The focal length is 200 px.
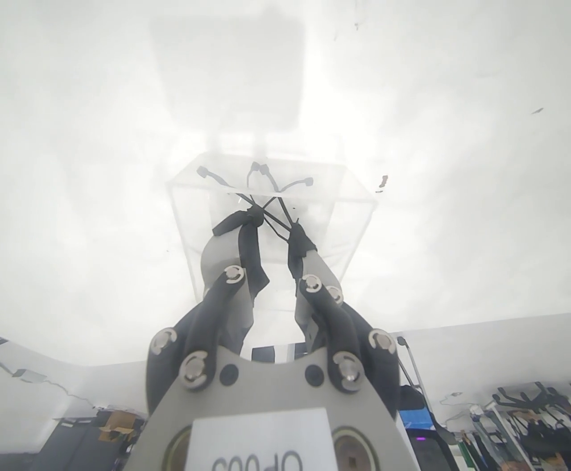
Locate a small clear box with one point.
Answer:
(357, 196)

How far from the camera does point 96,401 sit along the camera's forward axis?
121.02 inches

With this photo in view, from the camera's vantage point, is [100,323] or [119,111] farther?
[100,323]

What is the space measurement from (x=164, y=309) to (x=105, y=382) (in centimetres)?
354.5

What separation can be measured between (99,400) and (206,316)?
4682 mm

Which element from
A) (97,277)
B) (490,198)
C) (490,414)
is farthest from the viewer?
(490,414)

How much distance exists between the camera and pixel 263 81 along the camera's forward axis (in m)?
0.10

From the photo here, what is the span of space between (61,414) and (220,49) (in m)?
5.36

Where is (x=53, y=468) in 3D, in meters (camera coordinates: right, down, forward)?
(-3.169, 3.351, 2.842)

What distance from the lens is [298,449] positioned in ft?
0.15

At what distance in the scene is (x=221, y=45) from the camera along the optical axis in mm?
89

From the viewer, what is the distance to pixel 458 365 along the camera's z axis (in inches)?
80.54

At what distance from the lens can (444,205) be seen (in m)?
0.14

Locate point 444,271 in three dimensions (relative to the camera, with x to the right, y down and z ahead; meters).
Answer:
(0.153, 0.034, 0.179)

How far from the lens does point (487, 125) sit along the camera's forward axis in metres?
0.11

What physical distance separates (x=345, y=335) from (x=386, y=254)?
4.77 inches

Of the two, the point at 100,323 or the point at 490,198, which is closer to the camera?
the point at 490,198

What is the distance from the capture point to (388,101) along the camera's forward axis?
101 millimetres
